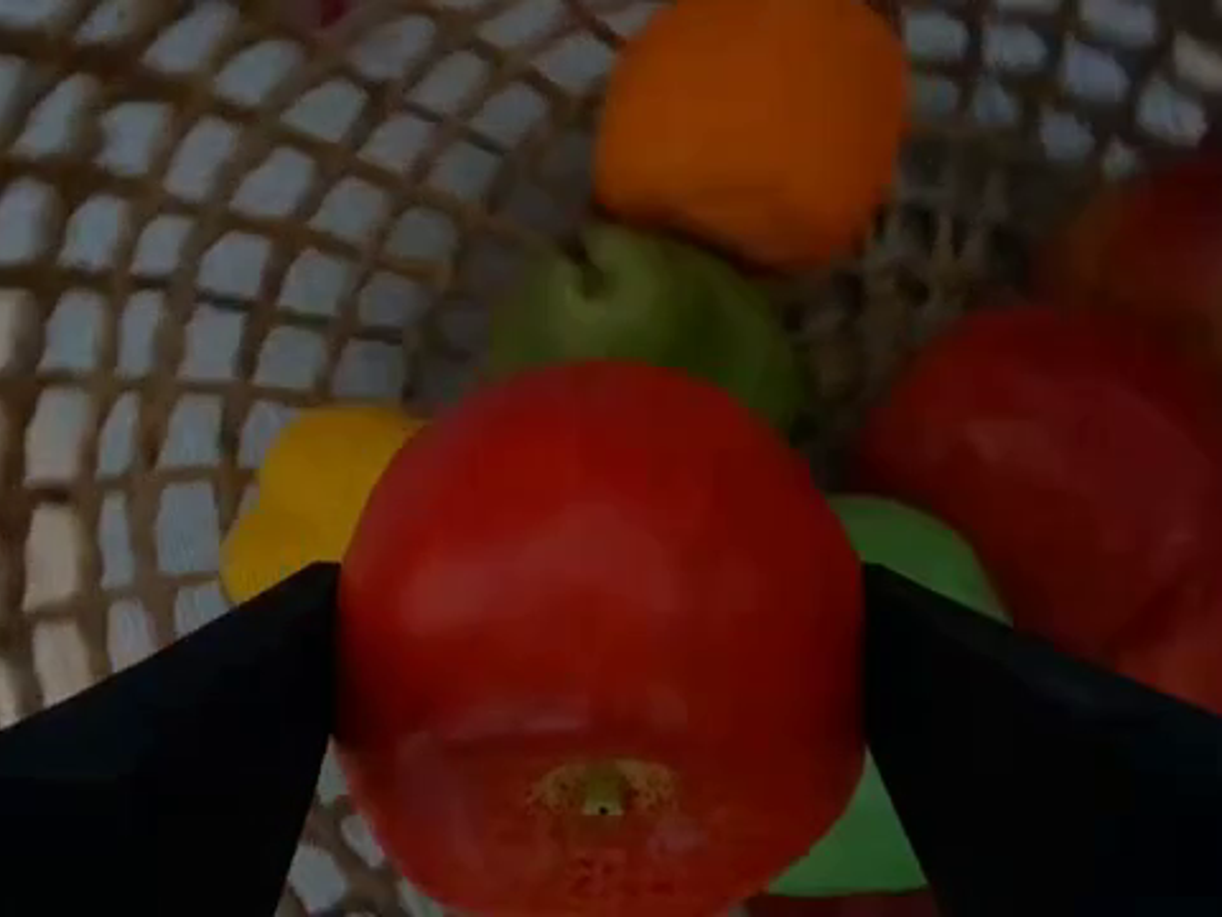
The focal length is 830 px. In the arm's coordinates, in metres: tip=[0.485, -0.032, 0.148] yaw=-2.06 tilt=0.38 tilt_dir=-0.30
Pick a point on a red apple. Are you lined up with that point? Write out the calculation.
Red apple: pixel (596, 635)
Spot straight below the gripper: (606, 610)
Gap right in the image ≈ -0.001 m
Gap up in the image ≈ 0.000 m
Image right, in the arm's axes = (cos(yaw), sin(yaw)) = (cos(-2.06), sin(-2.06)) = (-0.470, -0.883)
Image up, in the arm's axes = (-sin(yaw), cos(yaw)) = (0.883, -0.470)
Move = gap right × image right + gap up × image up = -0.001 × (-0.470, -0.883) + 0.000 × (0.883, -0.470) = (0.000, 0.001) m
Target = tip + move = (0.485, -0.032) + (0.000, 0.001) = (0.485, -0.031) m
Length of the move = √(0.000² + 0.001²) = 0.001 m
Lined up (within 0.02 m)? 0.001 < 0.02, so yes
